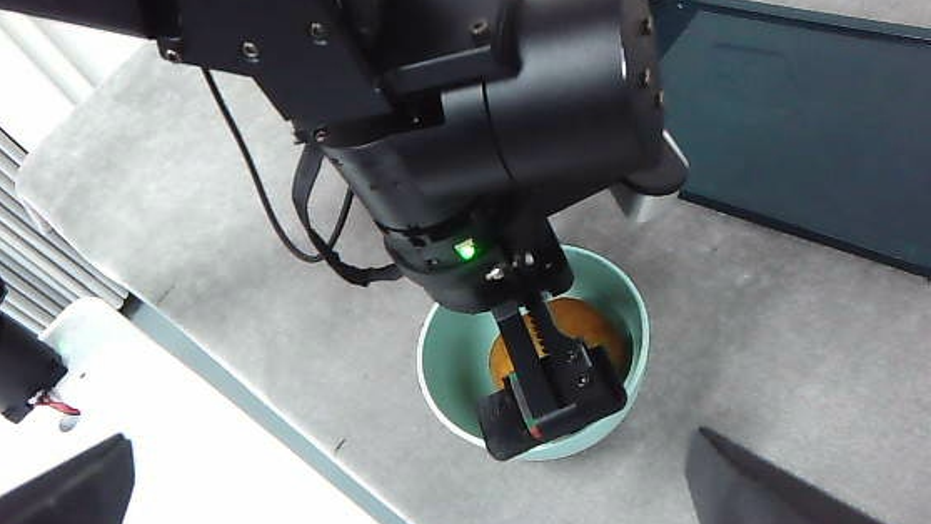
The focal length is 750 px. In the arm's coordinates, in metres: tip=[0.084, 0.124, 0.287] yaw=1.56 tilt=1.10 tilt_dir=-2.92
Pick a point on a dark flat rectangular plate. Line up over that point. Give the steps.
Dark flat rectangular plate: pixel (798, 124)
Going straight down, the gripper lands: below the image
Gap right in the image ≈ 0.139 m
Gap up in the image ≈ 0.303 m
Image right, in the arm's axes = (cos(yaw), sin(yaw)) = (cos(1.56), sin(1.56)) = (0.011, 1.000)
Image up, in the arm's axes = (-sin(yaw), cos(yaw)) = (-1.000, 0.011)
Move = gap right · image right + gap up · image up = 0.139 · (0.011, 1.000) + 0.303 · (-1.000, 0.011) = (-0.301, 0.142) m
Goal = tip + move = (0.084, 0.124) + (-0.301, 0.142) = (-0.217, 0.266) m
Length of the move = √((-0.301)² + 0.142²) = 0.333 m
Lined up before the move (within 0.02 m)? 0.333 ≥ 0.02, so no
